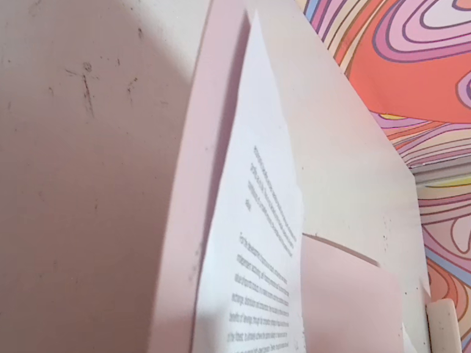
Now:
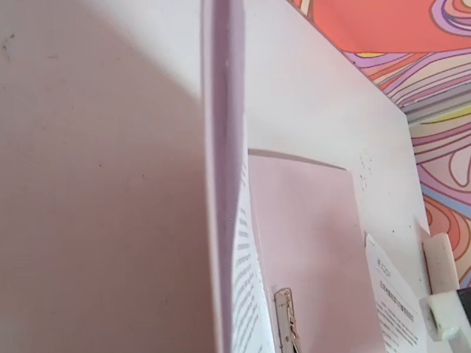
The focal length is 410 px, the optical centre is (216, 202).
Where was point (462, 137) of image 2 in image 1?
[466, 204]
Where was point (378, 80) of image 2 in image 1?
[395, 141]
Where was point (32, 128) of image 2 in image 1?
[145, 176]
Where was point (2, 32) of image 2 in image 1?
[127, 75]
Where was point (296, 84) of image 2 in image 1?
[340, 142]
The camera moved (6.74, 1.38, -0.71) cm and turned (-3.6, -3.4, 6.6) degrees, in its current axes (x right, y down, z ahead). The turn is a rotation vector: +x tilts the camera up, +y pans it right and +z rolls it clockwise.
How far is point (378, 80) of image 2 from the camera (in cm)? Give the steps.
In image 1: (395, 141)
Lens distortion: small, but non-square pixels can throw off triangulation
Depth: about 76.2 cm
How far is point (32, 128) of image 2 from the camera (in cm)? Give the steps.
In image 1: (145, 176)
Lens distortion: small
Corrected for the turn = (145, 176) rotated by (3.6, 3.4, -6.6) degrees = (165, 157)
Shift in x = 165 - 32 = 133 px
Pixels from centre = 165 - 216 = -51 px
Depth = (focal length * move right - pixels from centre * move ahead) / shift = (410 * 6.74 - (-51) * (-0.71)) / 133 = (2763.4 - 36.21) / 133 = 2727.19 / 133 = 20.5 cm
